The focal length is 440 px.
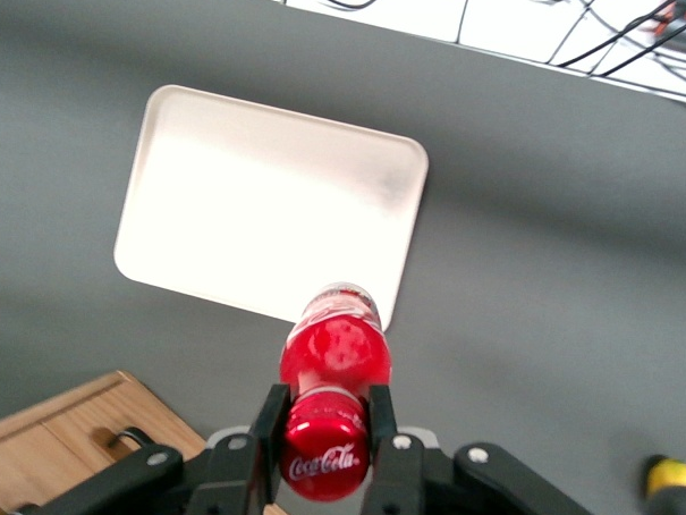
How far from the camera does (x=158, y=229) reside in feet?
1.947

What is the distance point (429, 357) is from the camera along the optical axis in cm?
56.9

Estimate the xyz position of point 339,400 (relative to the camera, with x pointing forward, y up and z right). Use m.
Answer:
(0.126, -0.041, -0.001)

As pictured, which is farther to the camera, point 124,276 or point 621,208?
point 124,276

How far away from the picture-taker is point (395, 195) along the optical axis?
0.567 meters

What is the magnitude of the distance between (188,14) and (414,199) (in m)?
0.390

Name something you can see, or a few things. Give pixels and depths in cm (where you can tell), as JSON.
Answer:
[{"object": "tray", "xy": [265, 201], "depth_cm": 58.1}, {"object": "bottle", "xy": [333, 349], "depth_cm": 16.0}, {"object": "yellow lemon", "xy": [675, 476]}]

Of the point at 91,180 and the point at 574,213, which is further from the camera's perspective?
the point at 91,180

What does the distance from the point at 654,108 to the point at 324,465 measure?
24.85 inches

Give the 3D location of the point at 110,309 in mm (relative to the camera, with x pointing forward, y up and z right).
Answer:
(602, -71, -319)

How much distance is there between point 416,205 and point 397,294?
0.118m

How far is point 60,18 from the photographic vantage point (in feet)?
1.960

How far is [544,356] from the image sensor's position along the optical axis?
0.558 m

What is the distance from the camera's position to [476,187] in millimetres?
560

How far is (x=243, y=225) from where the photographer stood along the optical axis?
0.584 m

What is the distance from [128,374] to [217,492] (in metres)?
0.589

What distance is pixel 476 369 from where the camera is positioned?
22.24 inches

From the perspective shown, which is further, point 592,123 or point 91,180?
point 91,180
